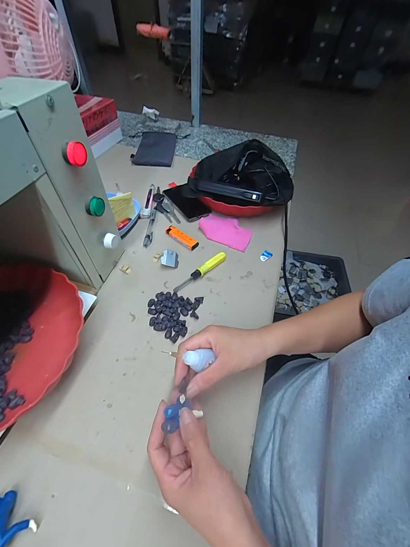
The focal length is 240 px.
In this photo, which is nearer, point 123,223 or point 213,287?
point 213,287

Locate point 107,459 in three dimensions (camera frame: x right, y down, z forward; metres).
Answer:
(-0.117, 0.224, 0.286)

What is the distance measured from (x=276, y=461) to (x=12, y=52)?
3.175ft

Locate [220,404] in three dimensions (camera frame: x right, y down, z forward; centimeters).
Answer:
(2.1, 17.6, 31.9)

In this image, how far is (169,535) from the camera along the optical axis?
0.815 ft

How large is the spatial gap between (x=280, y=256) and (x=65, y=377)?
0.433 m

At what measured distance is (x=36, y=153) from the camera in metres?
0.256

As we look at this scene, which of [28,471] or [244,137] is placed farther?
[244,137]

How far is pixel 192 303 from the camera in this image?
1.373ft

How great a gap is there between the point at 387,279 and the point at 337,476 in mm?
248

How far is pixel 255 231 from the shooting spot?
1.758 ft

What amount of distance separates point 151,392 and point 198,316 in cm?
13.4

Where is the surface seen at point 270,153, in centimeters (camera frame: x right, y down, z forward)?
(17.3, -31.7, 62.6)

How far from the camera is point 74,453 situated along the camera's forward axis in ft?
0.946

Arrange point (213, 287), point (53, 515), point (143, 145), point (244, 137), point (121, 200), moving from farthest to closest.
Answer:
point (244, 137)
point (143, 145)
point (121, 200)
point (213, 287)
point (53, 515)

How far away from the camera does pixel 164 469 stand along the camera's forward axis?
24.1cm

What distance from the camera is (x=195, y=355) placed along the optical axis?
291 mm

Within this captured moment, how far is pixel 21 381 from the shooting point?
0.317 metres

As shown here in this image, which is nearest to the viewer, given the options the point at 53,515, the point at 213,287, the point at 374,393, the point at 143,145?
the point at 374,393

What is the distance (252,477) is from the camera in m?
0.317

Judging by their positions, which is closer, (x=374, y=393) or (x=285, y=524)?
(x=374, y=393)

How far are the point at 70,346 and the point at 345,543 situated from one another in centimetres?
36.2

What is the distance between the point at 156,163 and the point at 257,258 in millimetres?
454
